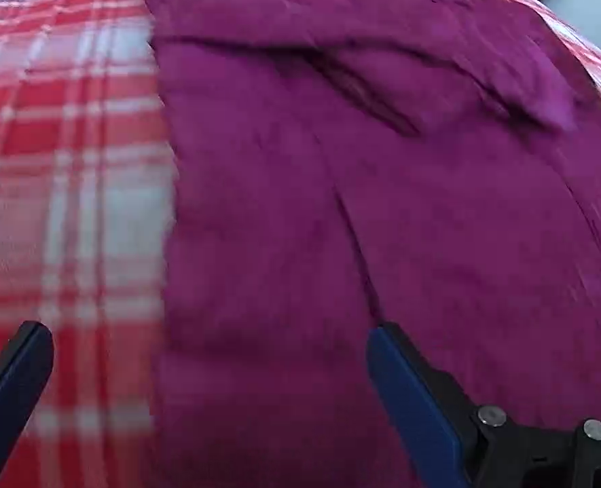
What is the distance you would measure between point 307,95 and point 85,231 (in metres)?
0.127

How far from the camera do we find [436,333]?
0.134 metres

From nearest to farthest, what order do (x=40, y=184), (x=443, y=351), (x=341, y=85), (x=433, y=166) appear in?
1. (x=443, y=351)
2. (x=40, y=184)
3. (x=433, y=166)
4. (x=341, y=85)

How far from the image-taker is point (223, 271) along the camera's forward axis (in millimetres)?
127

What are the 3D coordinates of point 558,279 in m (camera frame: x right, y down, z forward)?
(0.115, 0.018, 0.157)

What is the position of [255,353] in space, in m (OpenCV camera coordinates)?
(-0.012, 0.031, 0.116)

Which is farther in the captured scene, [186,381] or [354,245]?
[354,245]

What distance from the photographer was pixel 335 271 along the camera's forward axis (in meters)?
0.139

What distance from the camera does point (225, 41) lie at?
207 millimetres

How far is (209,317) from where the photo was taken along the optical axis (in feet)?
0.384

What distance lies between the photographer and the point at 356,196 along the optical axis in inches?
6.33

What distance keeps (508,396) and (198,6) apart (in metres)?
0.258

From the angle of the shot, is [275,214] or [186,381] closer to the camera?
[186,381]

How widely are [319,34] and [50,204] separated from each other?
0.182 m

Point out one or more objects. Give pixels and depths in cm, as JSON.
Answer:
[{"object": "jacket", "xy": [407, 184], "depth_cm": 17.0}]

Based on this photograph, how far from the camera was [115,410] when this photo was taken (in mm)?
111

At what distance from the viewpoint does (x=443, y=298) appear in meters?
0.142

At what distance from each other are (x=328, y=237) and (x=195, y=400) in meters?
0.071
